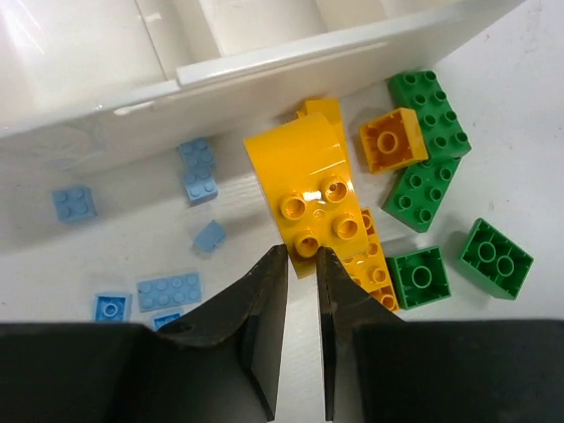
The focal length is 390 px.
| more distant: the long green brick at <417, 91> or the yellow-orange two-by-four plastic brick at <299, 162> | The long green brick |
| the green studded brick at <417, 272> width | 0.03 m |
